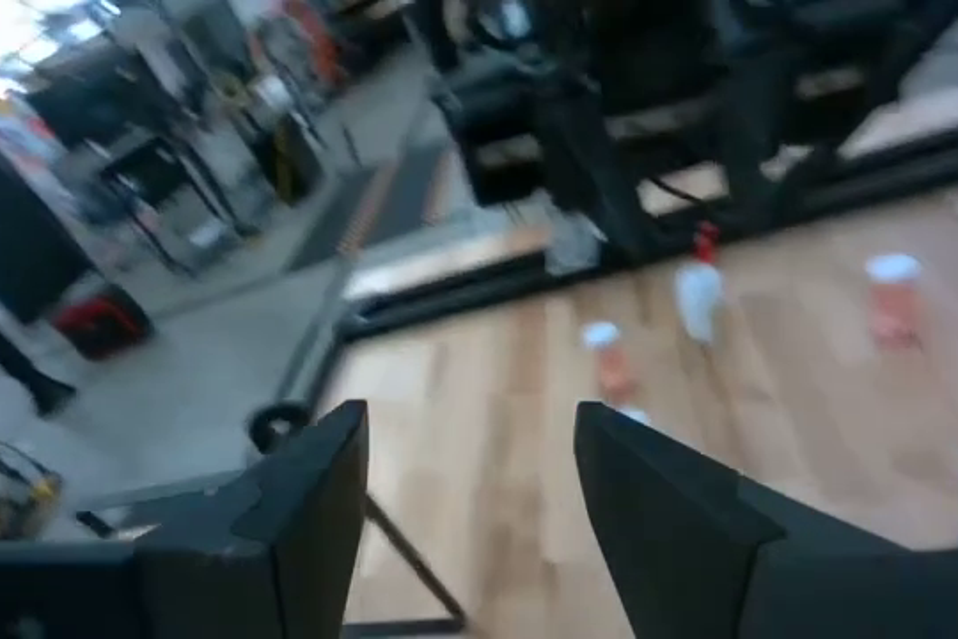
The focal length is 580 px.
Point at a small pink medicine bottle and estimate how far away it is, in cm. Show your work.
Pixel: (891, 268)
Edges: (893, 254), (893, 345)
Span in pixels = 345 - 254 = 91 px
True span ≈ 6.6 cm
Depth = focal length · true span / span in pixels = 580 · 6.6 / 91 = 42.1 cm
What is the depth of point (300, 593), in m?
0.066
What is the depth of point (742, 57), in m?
0.229
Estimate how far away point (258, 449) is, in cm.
64.7
